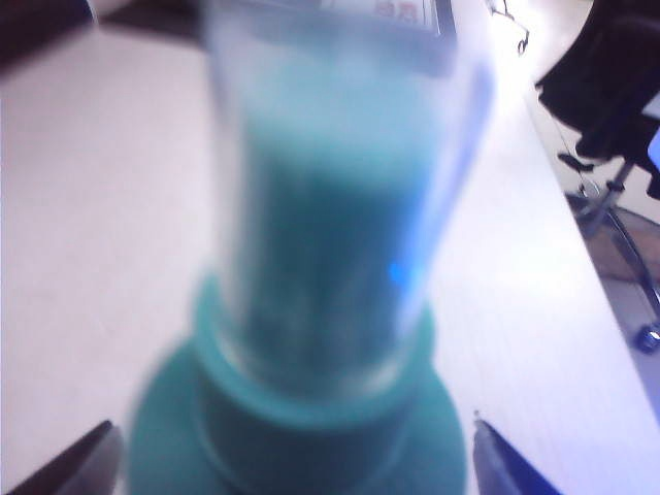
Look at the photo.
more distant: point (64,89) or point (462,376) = point (64,89)
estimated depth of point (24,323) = 146 mm
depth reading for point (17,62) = 265 mm
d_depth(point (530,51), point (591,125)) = 1266 mm
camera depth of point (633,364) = 169 mm
